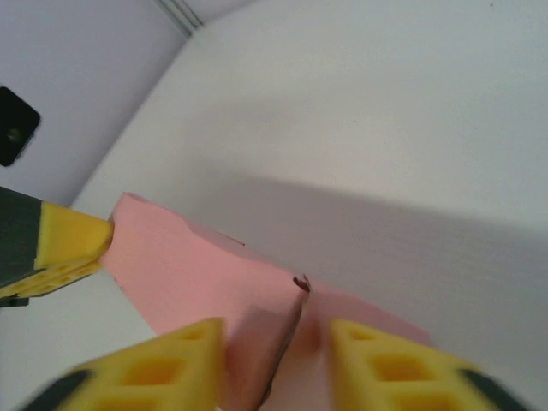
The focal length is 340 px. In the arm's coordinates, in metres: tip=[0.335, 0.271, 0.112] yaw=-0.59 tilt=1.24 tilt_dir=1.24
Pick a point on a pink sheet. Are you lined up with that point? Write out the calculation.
Pink sheet: at (183, 273)
Where the gripper would land if it went straight down: (281, 333)
Offset right in the picture ≈ -0.042 m
Offset up in the picture ≈ 0.031 m
Picture right, in the arm's axes = (cos(yaw), sin(yaw)) = (cos(-0.59), sin(-0.59)) = (0.831, -0.556)
Picture up, in the arm's axes = (-sin(yaw), cos(yaw)) = (0.556, 0.831)
Move = offset right × picture right + offset up × picture up = -0.042 × (0.831, -0.556) + 0.031 × (0.556, 0.831) = (-0.018, 0.049) m
Goal = tip + move = (0.335, 0.271) + (-0.018, 0.049) = (0.317, 0.320) m
Length of the move = √((-0.018)² + 0.049²) = 0.052 m
Lined up (within 0.02 m)? 0.052 ≥ 0.02, so no
